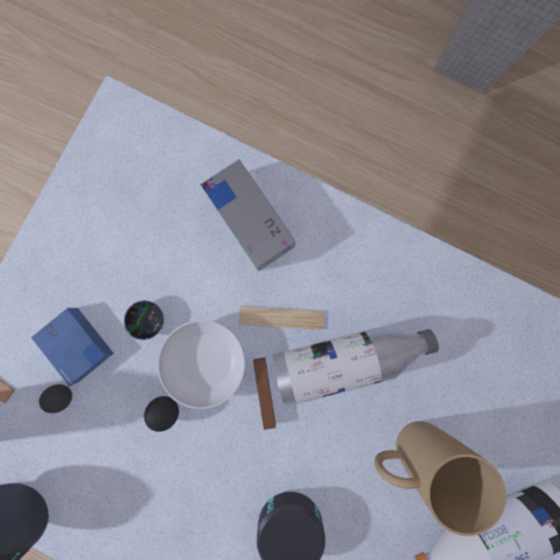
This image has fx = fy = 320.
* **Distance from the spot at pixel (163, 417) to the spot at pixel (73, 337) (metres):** 0.158
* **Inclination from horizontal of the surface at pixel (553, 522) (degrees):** 30
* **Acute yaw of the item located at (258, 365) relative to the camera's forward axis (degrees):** 8
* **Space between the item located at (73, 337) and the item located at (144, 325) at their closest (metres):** 0.039
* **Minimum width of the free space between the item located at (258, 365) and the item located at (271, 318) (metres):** 0.041
